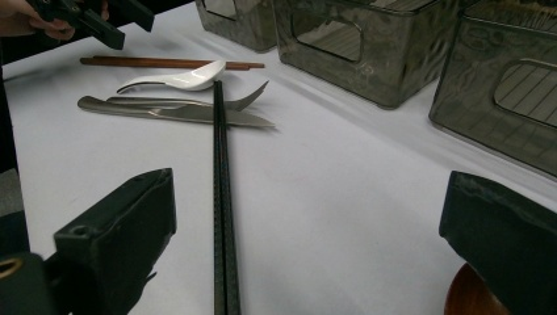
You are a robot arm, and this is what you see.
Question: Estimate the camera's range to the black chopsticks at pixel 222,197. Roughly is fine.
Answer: 19 cm

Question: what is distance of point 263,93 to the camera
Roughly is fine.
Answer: 28 cm

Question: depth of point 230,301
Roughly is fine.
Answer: 14 cm

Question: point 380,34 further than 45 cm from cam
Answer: no

